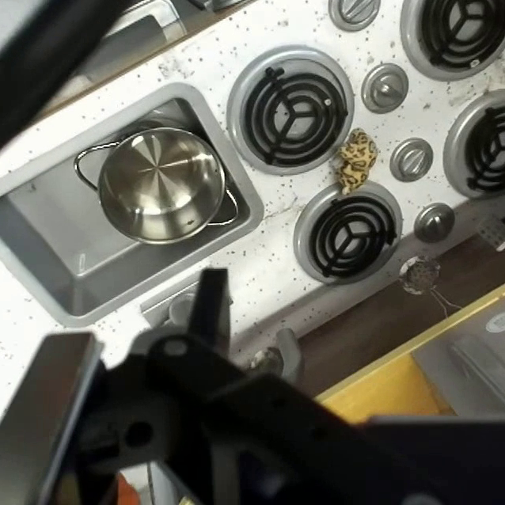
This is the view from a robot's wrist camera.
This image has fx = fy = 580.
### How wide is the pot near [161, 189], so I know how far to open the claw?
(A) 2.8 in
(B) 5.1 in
B

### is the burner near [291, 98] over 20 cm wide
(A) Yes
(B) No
B

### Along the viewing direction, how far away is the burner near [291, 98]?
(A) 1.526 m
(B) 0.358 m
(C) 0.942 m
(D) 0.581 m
D

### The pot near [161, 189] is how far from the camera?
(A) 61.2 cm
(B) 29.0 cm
A

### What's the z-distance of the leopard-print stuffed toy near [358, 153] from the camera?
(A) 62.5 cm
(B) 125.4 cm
A

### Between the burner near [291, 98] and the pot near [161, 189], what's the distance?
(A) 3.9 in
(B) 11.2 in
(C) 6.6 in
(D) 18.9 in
C

